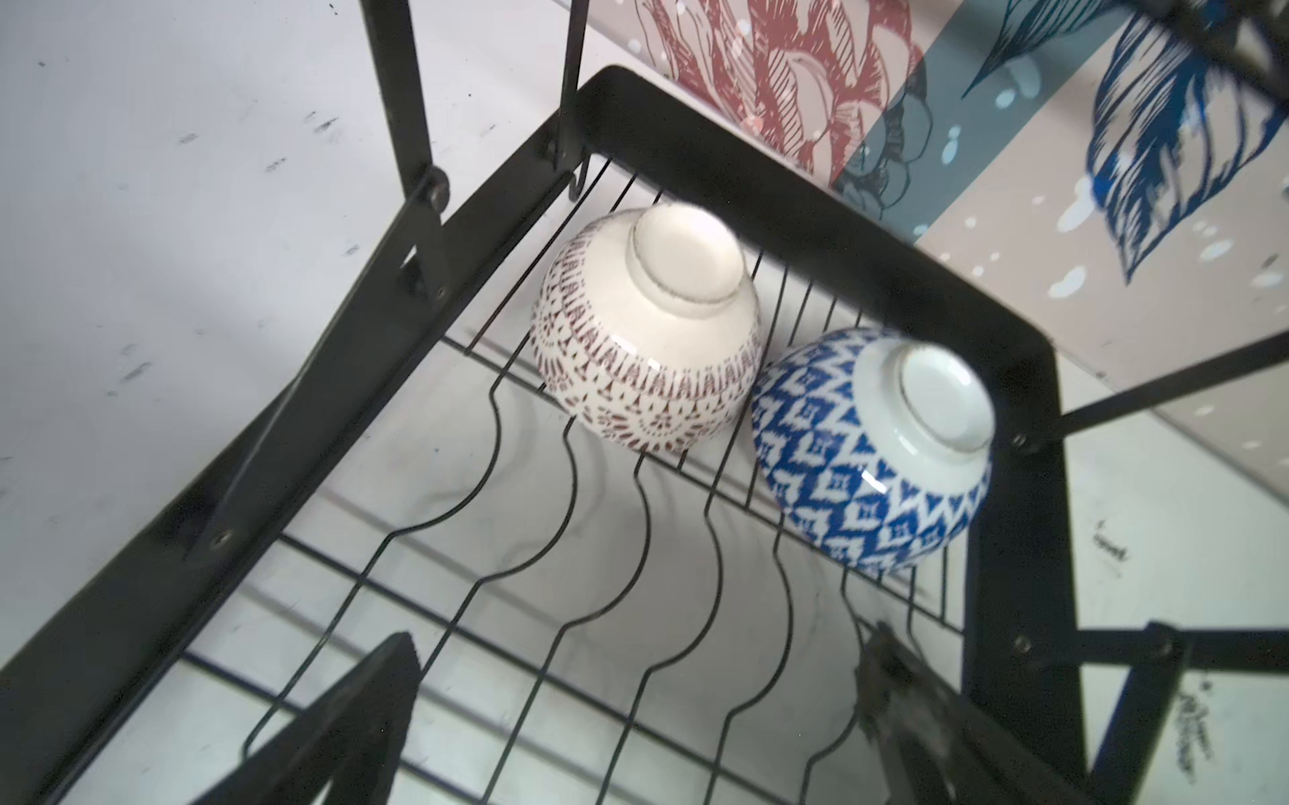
[INFO] the blue-patterned bowl at (870, 409) distance from lens: 18.7 cm
[INFO] the blue-patterned bowl at (870, 409) width estimate: 9.8 cm
